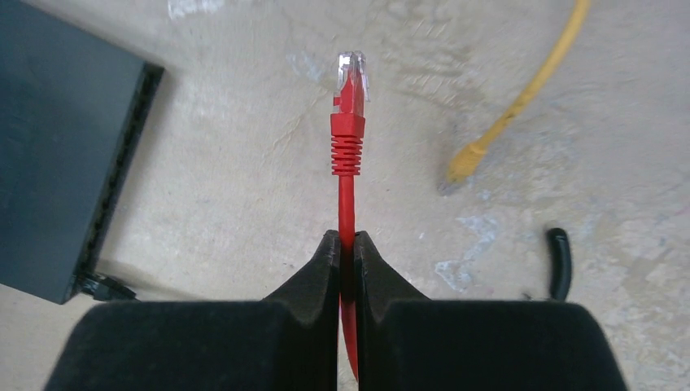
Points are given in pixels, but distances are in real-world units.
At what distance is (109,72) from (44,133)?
52mm

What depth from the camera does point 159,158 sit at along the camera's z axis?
22.9cm

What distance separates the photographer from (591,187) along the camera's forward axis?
0.253 m

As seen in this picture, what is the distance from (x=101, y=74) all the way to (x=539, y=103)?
27.0cm

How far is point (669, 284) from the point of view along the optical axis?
27.4 cm

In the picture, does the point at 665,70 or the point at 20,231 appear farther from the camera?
the point at 665,70

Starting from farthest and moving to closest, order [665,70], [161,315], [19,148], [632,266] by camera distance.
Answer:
[632,266] → [665,70] → [19,148] → [161,315]

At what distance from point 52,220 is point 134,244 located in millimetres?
47

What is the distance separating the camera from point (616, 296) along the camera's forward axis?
273 mm

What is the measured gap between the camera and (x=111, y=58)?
192 millimetres

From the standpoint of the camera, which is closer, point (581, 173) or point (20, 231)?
point (20, 231)

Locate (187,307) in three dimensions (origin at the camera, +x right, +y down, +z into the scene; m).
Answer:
(-0.015, 0.010, 0.032)

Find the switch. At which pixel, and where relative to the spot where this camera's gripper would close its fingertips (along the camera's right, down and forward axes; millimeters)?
(57, 155), offset (-167, -52, 52)

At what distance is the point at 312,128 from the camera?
0.759ft

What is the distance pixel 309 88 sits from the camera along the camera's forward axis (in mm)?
226

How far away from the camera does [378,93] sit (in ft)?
0.754

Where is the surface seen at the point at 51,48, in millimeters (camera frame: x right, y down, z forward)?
(-163, -82, 189)

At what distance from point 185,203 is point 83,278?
79mm
